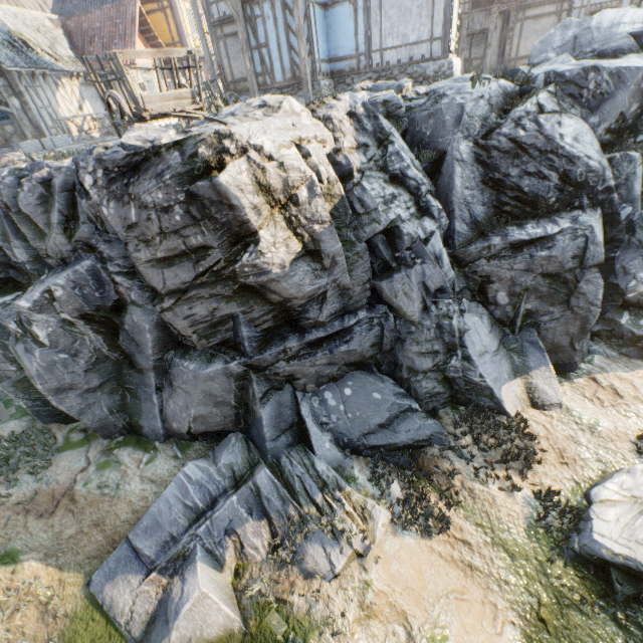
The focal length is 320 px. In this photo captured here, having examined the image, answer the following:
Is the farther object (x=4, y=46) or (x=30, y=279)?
(x=4, y=46)

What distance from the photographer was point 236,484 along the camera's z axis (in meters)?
7.73

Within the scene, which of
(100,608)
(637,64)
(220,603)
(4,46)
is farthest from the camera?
(4,46)

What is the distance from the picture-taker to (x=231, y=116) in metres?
6.32

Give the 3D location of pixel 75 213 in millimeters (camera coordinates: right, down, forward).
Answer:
(-5017, -2206, 6566)

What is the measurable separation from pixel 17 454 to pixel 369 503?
30.8ft

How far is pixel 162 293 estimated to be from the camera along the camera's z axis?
22.0 feet

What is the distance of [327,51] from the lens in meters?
13.9

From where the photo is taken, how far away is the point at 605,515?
22.9ft

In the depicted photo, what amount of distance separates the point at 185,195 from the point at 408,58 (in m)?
12.6

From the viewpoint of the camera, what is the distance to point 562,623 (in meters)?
5.95

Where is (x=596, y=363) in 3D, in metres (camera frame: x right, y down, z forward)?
(8.73, 1.33, 10.22)

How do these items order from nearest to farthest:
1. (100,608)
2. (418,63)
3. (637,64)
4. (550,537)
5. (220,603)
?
(220,603), (100,608), (550,537), (637,64), (418,63)

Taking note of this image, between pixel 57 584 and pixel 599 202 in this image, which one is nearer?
pixel 57 584

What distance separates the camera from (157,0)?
831 inches

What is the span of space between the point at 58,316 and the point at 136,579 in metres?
5.75

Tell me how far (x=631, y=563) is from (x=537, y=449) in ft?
8.17

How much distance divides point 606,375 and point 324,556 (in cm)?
991

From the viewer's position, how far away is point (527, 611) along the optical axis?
6.08 metres

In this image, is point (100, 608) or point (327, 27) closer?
point (100, 608)

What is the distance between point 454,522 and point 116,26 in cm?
2898

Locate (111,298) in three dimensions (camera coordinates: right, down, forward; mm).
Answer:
(-4639, -498, 7086)

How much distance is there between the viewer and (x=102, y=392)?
8227 mm
